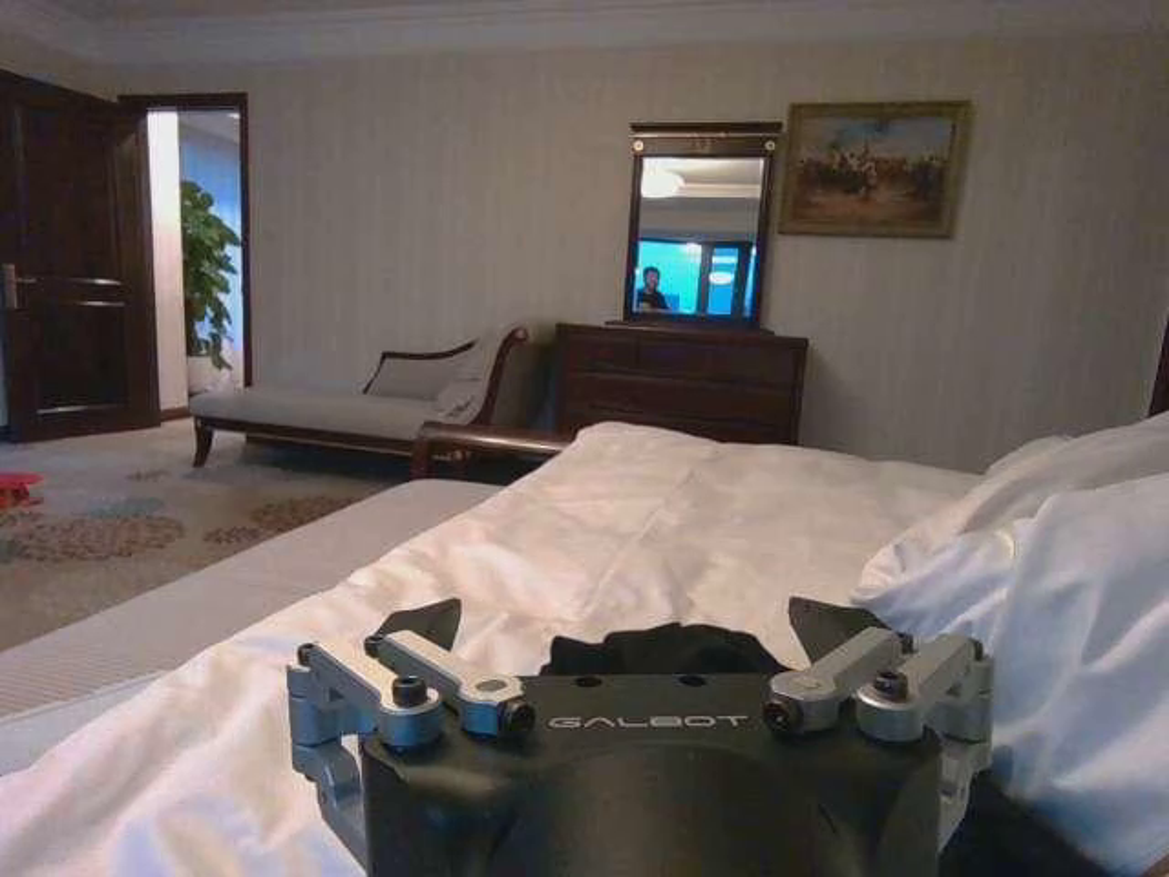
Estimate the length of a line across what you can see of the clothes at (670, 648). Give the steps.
Actual size ≈ 14.9 cm
Opposite edges: (550, 648), (766, 649)
Size in the image = √((766 - 550)² + (649 - 648)²) = 216 px
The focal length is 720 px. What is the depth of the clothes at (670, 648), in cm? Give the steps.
Depth = focal length × actual size / size in the image = 720 × 14.9 / 216 = 49.7 cm
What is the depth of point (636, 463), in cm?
141.4
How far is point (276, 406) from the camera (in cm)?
353.8
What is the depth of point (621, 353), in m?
3.264
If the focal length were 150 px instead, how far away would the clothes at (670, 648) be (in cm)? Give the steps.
Depth = focal length × actual size / size in the image = 150 × 14.9 / 216 = 10.3 cm
